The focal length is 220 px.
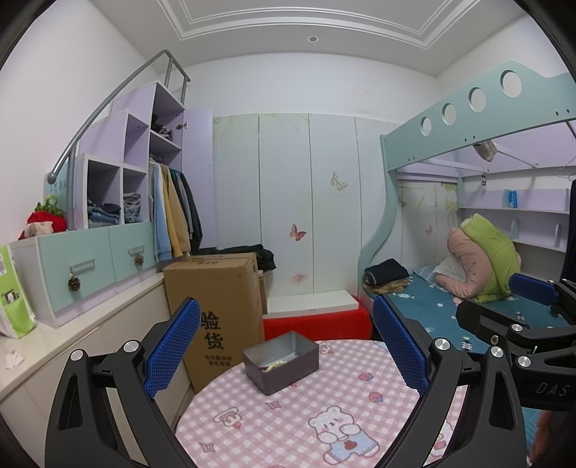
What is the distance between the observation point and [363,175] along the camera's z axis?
170.0 centimetres

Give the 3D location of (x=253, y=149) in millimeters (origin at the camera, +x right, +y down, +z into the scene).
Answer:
(-236, -714, 1643)

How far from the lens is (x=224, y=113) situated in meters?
1.60

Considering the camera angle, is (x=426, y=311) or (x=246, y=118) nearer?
(x=426, y=311)

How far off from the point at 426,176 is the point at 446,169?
11.54 inches

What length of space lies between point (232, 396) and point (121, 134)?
1.18 m

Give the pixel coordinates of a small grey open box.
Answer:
(282,362)

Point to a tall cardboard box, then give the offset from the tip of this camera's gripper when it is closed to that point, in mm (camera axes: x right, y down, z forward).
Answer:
(214, 317), offset (-346, 348, 888)

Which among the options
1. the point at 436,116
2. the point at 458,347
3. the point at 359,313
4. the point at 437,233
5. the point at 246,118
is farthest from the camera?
the point at 437,233

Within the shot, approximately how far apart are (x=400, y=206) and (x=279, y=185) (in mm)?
1060

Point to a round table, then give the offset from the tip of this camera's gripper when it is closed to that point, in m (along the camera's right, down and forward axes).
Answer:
(288, 424), offset (0.008, 0.287, 0.159)

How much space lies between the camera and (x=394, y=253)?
1.78 metres

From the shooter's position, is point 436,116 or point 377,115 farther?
point 377,115

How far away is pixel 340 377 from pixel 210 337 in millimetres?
829

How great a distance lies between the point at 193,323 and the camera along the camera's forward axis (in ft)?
0.34

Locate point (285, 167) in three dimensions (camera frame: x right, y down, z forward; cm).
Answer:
(1.3, -55.9, 167.1)

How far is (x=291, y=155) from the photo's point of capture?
5.452 ft

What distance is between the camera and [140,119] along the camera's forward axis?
0.91 m

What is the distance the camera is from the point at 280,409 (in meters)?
0.33

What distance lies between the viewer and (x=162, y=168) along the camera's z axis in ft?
3.80
